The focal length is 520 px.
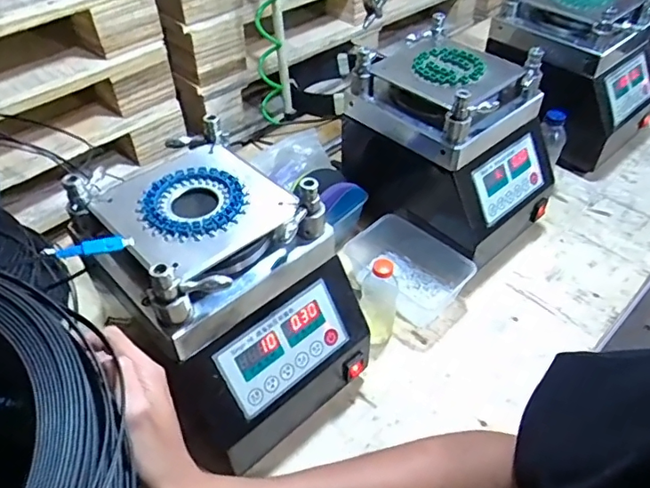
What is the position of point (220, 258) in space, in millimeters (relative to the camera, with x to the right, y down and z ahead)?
(-104, 14, 517)

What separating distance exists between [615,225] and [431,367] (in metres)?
0.518

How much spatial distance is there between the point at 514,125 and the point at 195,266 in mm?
556

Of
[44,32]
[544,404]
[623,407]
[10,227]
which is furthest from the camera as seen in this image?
[44,32]

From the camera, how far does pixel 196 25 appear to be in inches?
40.40

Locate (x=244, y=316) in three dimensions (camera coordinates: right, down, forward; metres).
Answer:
(-0.083, 0.075, 0.541)

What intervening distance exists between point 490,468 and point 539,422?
0.181ft

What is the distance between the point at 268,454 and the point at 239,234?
0.299m

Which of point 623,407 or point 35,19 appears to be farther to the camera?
point 35,19

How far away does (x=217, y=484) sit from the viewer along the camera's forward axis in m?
0.357

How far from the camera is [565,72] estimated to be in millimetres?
1027

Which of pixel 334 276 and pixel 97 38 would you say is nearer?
pixel 334 276

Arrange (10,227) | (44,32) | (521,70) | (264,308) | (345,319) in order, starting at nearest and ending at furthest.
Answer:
(264,308)
(345,319)
(10,227)
(521,70)
(44,32)

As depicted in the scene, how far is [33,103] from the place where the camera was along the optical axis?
36.26 inches

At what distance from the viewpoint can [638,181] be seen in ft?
3.607

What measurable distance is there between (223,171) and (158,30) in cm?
54.4

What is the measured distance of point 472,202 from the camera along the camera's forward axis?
766mm

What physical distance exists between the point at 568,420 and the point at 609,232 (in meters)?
0.715

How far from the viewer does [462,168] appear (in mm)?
745

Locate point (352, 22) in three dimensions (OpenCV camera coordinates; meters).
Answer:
(0.071, -0.570, 1.345)

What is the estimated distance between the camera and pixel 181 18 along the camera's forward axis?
100.9 cm

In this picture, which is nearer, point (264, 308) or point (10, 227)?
point (264, 308)

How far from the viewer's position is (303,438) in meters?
0.663
